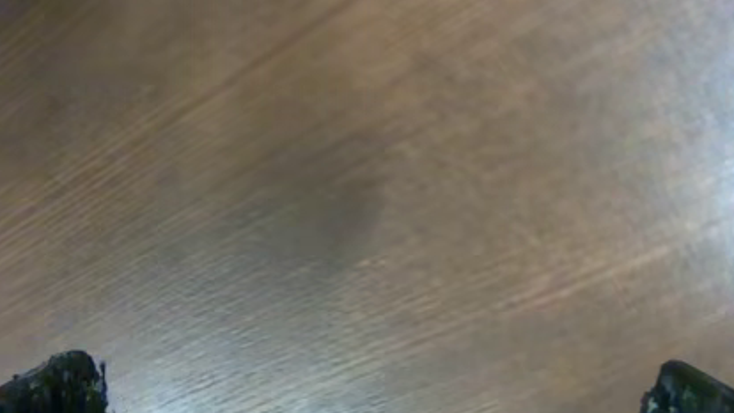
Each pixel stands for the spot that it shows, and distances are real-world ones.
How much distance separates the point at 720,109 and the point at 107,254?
0.20 metres

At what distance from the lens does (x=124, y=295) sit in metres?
0.21

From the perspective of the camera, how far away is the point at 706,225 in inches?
6.36

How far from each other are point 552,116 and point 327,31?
0.07m

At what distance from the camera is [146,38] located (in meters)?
0.18

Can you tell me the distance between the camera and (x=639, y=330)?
0.17m

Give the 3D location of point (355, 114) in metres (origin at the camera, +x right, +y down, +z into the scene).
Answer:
(-0.003, -0.028, 0.175)

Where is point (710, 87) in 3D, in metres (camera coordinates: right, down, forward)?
(0.093, -0.032, 0.151)

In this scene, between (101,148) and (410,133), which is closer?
(410,133)

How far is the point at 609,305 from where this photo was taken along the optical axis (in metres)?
0.17

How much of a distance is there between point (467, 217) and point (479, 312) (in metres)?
0.03

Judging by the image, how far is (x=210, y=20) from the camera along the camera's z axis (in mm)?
177

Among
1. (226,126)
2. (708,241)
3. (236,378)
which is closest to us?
(708,241)

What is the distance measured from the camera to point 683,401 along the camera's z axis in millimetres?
86

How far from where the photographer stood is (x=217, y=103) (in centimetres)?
18.4

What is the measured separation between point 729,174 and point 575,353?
0.229ft

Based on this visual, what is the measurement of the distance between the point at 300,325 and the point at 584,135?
4.37 inches

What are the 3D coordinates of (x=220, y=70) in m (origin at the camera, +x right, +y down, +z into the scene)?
(-0.046, -0.043, 0.181)

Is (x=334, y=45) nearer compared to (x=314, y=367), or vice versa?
(x=334, y=45)

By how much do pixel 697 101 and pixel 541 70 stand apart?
4.3 cm

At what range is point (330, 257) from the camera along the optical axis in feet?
0.62

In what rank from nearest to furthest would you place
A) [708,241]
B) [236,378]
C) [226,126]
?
1. [708,241]
2. [226,126]
3. [236,378]
